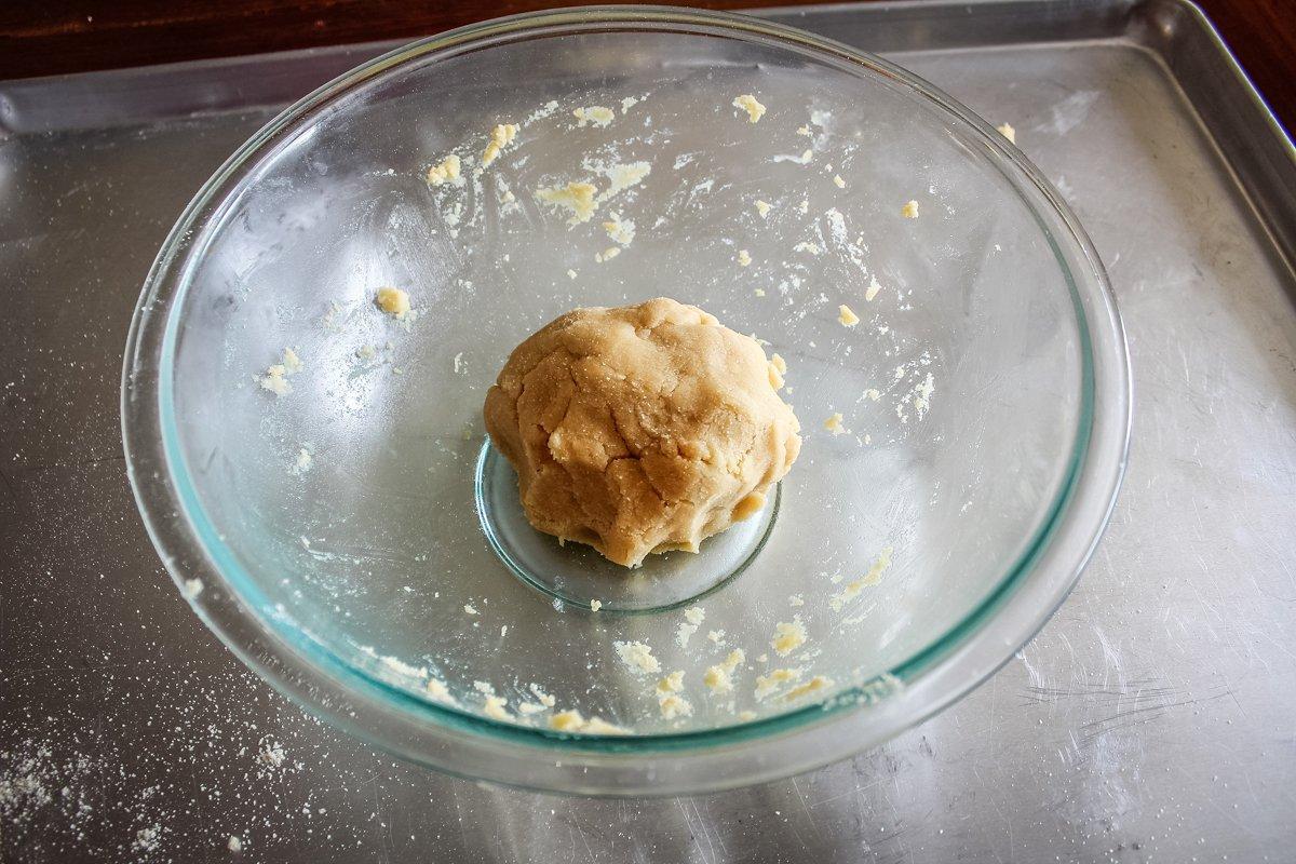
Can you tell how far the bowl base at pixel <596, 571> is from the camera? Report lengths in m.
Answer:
About 0.497 m.
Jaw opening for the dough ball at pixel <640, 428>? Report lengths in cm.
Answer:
Close to 9.7 cm.
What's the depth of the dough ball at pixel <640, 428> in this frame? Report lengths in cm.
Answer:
The depth is 46.3 cm.
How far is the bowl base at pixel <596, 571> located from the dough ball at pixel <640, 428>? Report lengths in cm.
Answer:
About 5.9 cm, straight-line.
